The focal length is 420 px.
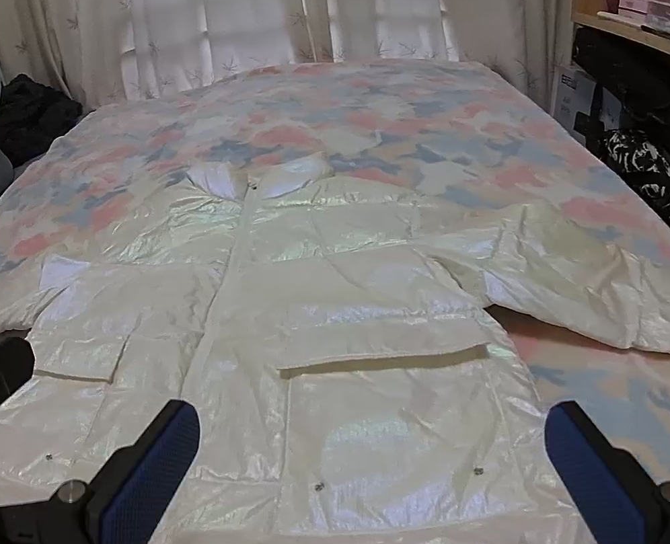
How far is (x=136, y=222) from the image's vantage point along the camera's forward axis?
54.7cm

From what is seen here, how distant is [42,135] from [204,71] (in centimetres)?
64.7

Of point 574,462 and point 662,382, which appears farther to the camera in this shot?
point 662,382

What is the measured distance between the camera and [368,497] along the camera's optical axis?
0.779ft

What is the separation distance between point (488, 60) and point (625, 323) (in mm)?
1140

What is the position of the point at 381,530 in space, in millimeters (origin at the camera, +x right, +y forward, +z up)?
(25, 214, -157)

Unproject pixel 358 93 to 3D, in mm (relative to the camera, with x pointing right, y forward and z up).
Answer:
(54, 975, 454)

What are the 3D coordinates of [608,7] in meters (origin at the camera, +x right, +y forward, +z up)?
(0.815, 0.863, 0.834)

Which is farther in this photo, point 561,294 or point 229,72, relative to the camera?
point 229,72

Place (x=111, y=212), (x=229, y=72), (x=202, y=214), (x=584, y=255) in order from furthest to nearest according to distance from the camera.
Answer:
1. (x=229, y=72)
2. (x=111, y=212)
3. (x=202, y=214)
4. (x=584, y=255)

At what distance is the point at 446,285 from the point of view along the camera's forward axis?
0.396 meters

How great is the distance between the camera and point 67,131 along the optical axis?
1.177 m

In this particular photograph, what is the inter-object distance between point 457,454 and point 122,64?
5.615 feet

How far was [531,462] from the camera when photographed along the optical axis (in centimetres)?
23.0

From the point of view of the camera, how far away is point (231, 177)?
0.587 metres

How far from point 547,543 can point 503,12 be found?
52.85 inches

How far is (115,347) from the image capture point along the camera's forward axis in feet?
1.242

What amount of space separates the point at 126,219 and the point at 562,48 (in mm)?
1385

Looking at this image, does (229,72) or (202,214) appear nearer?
(202,214)

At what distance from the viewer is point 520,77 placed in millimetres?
1127

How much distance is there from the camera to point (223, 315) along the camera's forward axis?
0.411 metres

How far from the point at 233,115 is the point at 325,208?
0.560 metres

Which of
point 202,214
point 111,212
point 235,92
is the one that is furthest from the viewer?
point 235,92
